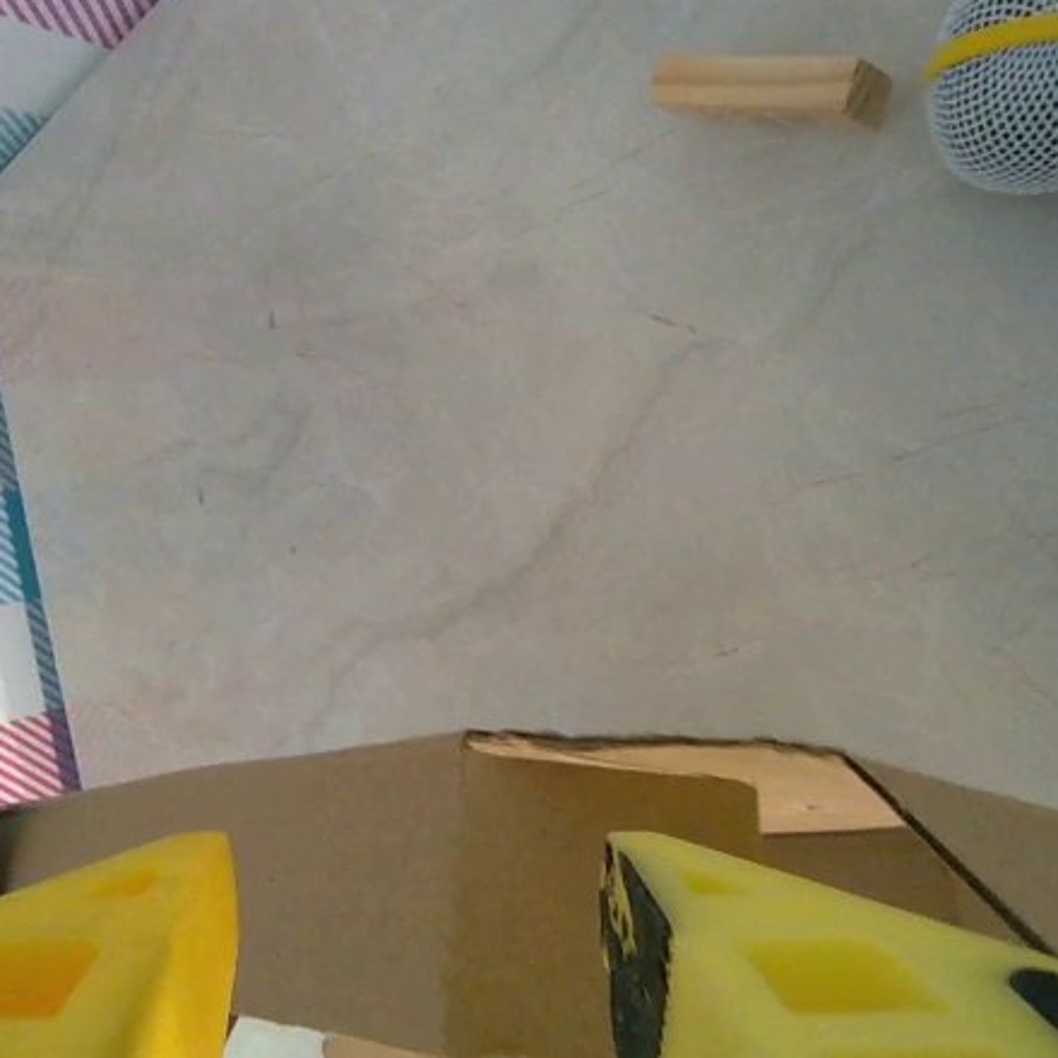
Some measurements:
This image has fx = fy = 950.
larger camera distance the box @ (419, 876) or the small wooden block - The small wooden block.
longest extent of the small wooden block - 6.5 centimeters.
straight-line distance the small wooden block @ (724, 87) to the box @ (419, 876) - 24.5 centimeters.
